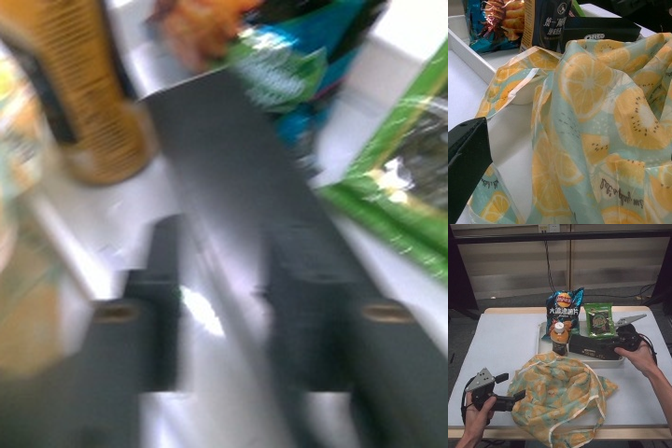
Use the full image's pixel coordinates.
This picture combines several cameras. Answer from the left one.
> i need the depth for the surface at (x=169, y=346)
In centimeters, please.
about 7.2 cm
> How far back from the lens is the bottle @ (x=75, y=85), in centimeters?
about 17.6 cm
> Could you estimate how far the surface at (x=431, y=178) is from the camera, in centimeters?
about 19.4 cm
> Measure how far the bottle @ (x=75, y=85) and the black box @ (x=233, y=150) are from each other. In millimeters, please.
about 79 mm
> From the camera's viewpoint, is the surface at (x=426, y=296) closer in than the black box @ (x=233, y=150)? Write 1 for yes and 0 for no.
0
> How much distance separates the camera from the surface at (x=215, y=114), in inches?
about 6.9 in
